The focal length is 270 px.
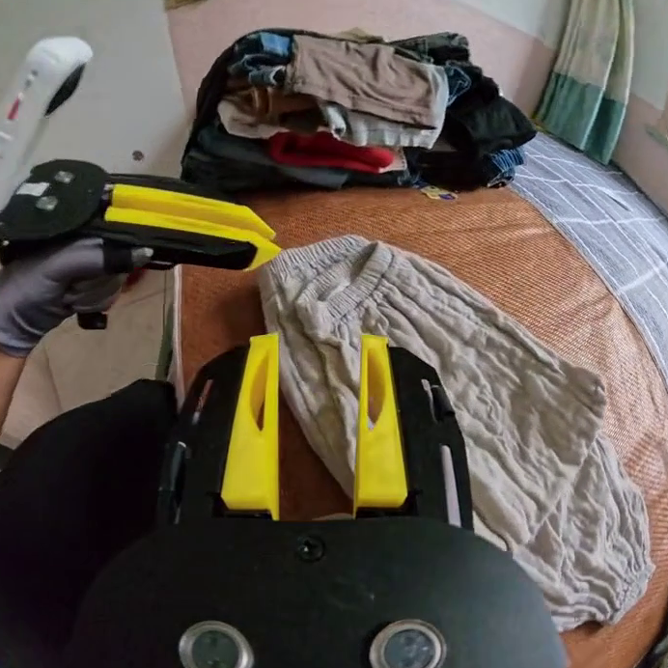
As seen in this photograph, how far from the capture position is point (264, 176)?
39.5 cm

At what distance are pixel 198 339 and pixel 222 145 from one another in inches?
12.06

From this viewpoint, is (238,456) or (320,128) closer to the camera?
(238,456)

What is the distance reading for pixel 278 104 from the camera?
267 mm

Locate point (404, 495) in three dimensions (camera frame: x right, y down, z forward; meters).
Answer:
(0.018, 0.040, 0.059)

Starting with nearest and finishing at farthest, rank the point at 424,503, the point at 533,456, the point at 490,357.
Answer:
the point at 424,503 → the point at 533,456 → the point at 490,357

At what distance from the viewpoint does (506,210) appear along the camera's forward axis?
0.420 meters

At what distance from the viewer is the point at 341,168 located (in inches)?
15.65

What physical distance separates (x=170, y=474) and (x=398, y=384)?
0.077 meters

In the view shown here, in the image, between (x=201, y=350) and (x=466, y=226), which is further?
(x=466, y=226)

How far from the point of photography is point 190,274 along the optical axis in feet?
1.078

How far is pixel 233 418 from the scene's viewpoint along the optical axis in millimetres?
77

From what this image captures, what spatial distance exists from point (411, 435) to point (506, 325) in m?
0.236

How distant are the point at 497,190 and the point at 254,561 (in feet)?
2.134

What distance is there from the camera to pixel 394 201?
1.360 ft

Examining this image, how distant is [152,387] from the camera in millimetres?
231

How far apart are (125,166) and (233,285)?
3.465 ft

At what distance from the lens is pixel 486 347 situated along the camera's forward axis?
24.4 centimetres

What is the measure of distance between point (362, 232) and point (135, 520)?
0.399 metres

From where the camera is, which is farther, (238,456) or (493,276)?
(493,276)

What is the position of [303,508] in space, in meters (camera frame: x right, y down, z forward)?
(-0.023, 0.135, 0.185)

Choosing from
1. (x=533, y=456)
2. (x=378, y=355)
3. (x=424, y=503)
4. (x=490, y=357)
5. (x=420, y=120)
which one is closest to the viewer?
(x=424, y=503)

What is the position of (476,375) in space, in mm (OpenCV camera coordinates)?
(132, 37, 229)
